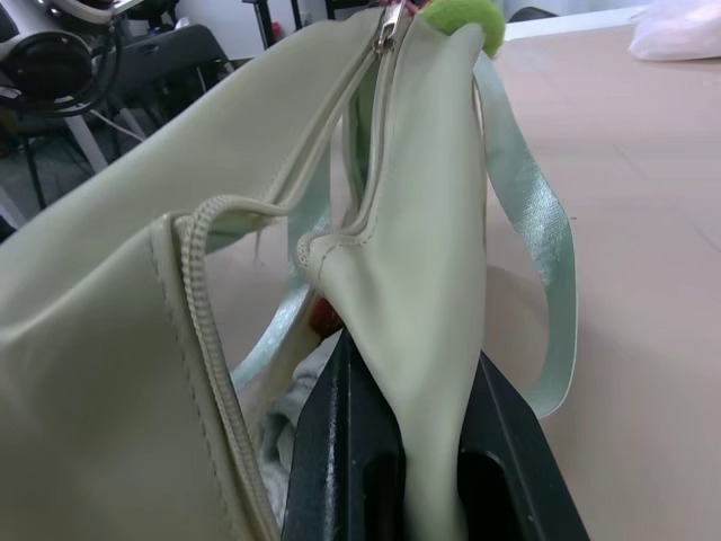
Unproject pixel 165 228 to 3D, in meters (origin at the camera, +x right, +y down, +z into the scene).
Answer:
(-0.027, -0.006, 0.065)

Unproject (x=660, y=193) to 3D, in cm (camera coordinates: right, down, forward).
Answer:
(21.7, -5.5, 31.5)

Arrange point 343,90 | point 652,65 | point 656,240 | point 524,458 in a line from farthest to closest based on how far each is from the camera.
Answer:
point 652,65 > point 656,240 > point 343,90 > point 524,458

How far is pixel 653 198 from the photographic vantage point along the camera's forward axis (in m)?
0.311

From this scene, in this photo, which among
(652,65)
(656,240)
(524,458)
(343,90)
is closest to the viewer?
(524,458)

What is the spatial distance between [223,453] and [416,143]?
0.250 feet

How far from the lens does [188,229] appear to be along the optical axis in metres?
0.066

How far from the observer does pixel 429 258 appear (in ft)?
0.255

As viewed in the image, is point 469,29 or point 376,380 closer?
point 376,380

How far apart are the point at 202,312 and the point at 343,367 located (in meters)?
0.022

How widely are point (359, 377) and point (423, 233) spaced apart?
30 millimetres

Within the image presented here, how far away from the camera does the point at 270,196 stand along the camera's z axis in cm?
9.4

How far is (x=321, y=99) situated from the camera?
0.122 meters

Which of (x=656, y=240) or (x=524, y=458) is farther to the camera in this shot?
(x=656, y=240)

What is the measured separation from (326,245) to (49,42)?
0.371 metres

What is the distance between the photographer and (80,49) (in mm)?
349

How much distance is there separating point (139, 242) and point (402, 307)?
1.62 inches

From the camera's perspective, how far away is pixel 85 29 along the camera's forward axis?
34.6 centimetres

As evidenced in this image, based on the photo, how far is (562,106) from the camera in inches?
18.33

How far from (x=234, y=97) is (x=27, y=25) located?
325 mm

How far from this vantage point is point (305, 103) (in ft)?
0.388

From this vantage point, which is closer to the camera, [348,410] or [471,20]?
[348,410]

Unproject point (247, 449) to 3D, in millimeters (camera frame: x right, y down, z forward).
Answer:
(-17, 28, 70)
